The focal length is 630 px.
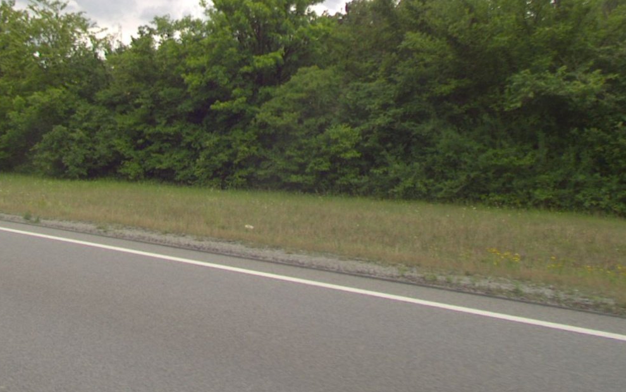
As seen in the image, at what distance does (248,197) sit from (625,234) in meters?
10.7

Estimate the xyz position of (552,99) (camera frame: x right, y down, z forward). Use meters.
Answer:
(6.35, -2.56, 17.99)

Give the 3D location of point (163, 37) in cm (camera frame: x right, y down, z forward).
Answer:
(-750, -774, 3056)

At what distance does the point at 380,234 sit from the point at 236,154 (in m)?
12.0

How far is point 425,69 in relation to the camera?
2213cm

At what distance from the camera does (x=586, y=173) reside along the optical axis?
17.4 m

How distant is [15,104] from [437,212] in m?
25.3

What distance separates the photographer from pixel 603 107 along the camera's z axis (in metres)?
18.2

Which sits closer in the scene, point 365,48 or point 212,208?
point 212,208

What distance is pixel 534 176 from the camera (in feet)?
60.4

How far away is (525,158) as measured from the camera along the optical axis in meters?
17.8

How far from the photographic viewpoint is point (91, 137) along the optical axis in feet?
88.4

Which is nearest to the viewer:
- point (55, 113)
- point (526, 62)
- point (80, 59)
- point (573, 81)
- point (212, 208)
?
point (212, 208)

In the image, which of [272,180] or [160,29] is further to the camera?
[160,29]

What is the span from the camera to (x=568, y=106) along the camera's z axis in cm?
1784

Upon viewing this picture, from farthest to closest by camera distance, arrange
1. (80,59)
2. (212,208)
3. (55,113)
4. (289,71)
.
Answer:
(80,59), (55,113), (289,71), (212,208)

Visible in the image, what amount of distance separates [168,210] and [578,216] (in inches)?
396

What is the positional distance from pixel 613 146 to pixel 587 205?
66.7 inches

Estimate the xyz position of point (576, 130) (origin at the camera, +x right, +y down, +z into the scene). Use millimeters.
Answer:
(6995, -1760, 18251)

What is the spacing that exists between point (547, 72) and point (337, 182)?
23.5 ft

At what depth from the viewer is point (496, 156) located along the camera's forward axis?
61.7 feet

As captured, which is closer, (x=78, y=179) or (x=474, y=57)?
(x=474, y=57)

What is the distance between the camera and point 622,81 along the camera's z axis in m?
17.4
